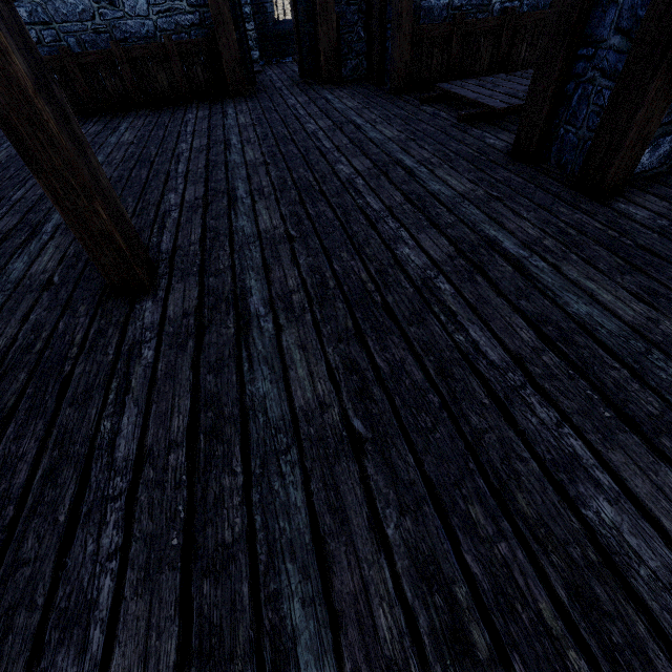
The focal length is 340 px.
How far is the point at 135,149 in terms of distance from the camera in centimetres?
521

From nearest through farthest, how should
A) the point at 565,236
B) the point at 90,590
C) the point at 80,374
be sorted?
1. the point at 90,590
2. the point at 80,374
3. the point at 565,236

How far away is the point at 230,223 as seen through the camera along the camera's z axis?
3.29 m

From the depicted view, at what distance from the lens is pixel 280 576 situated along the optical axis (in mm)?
1243

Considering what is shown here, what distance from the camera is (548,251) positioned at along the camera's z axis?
8.35ft

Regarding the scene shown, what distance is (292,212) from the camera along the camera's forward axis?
331cm

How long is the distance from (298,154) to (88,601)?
4.72 meters

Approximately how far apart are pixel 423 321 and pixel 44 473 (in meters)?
2.14

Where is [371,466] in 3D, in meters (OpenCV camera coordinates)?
(0.16, 0.59, 1.50)

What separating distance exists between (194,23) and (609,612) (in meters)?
9.82

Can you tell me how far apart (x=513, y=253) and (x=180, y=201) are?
3409 millimetres

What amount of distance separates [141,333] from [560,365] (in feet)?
8.36

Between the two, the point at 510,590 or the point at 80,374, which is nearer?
the point at 510,590

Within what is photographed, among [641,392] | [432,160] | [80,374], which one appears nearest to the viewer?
[641,392]

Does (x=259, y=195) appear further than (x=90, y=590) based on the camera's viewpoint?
Yes

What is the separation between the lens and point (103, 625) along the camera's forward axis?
3.88ft

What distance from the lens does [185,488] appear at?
1499 mm

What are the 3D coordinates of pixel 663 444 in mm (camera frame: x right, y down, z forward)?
(1438, 478, 1478)

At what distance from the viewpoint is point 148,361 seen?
80.8 inches

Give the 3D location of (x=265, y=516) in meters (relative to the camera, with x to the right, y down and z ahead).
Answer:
(-0.29, 0.75, 1.39)

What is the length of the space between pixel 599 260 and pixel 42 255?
4634mm

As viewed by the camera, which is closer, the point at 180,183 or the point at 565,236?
the point at 565,236

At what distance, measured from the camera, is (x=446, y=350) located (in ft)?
6.38
